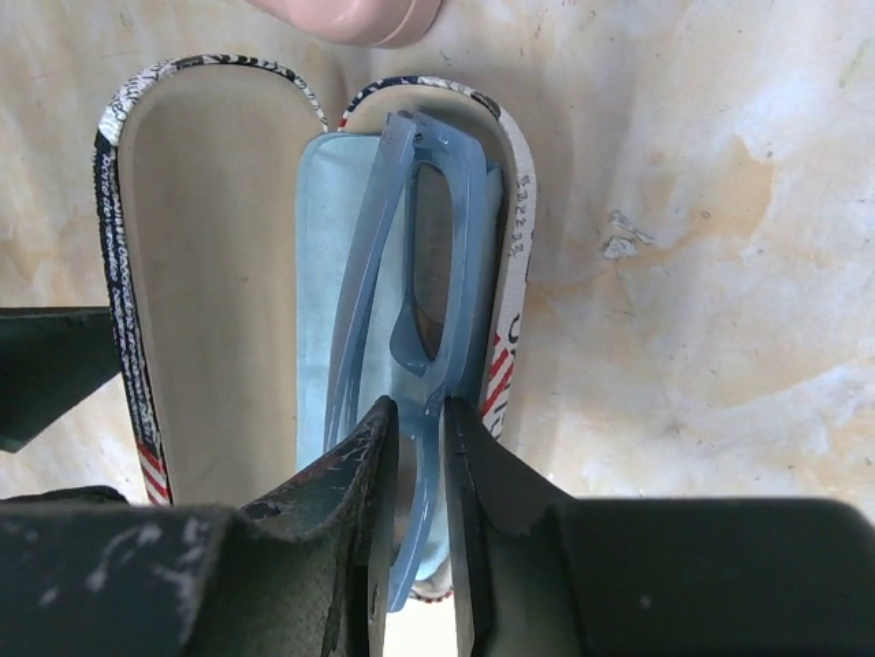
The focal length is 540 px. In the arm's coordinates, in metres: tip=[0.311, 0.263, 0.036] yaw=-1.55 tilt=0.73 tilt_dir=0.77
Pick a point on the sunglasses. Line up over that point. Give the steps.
Sunglasses: pixel (417, 275)
Where the gripper would land: (424, 405)
Error right in the image ≈ -0.011 m
Error up in the image ≈ 0.032 m
Image right, in the arm's axes = (cos(yaw), sin(yaw)) = (cos(-1.55), sin(-1.55)) = (0.021, -1.000)
Image up, in the arm's axes = (-sin(yaw), cos(yaw)) = (1.000, 0.021)
Move = error right × image right + error up × image up = -0.011 × (0.021, -1.000) + 0.032 × (1.000, 0.021) = (0.032, 0.012) m
New position = tip + move = (0.311, 0.263) + (0.032, 0.012) = (0.343, 0.275) m
Length of the move = √(0.032² + 0.012²) = 0.034 m
Already lined up (within 0.02 m)? 0.034 ≥ 0.02, so no
